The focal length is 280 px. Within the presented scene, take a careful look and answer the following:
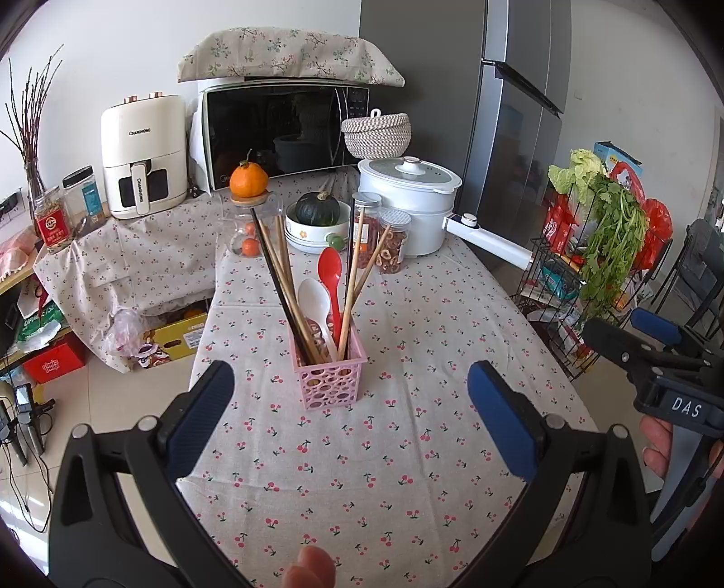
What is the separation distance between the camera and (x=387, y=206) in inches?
21.02

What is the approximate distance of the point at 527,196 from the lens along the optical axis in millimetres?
964

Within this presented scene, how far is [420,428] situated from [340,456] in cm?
10.6

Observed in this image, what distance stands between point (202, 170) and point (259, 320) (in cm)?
42.8

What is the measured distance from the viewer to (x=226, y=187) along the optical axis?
0.582 metres

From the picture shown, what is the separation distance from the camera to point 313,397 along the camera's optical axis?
0.305 m

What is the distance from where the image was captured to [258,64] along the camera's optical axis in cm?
42.7

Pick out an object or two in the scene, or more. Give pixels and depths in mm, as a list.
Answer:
- white spoon [317,303]: 313 mm
- long handle [494,244]: 503 mm
- pink perforated holder [333,378]: 295 mm
- cherry-print tablecloth [407,452]: 282 mm
- red spoon [333,283]: 306 mm
- orange [249,180]: 490 mm

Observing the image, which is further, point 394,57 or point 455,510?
point 394,57

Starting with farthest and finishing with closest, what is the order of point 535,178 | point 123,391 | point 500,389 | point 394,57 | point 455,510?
point 535,178
point 394,57
point 123,391
point 455,510
point 500,389

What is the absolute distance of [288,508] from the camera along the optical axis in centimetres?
21.9

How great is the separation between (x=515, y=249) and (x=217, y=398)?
1.821ft

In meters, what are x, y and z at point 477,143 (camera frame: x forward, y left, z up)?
(0.630, -0.349, 0.386)

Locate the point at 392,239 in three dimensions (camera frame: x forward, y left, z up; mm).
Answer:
(513, -80, 85)

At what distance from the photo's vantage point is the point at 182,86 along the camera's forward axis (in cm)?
54.4

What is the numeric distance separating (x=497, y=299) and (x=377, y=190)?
0.331 metres

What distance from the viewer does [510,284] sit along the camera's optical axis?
1039 millimetres

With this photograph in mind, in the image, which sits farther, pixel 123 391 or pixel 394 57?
pixel 394 57
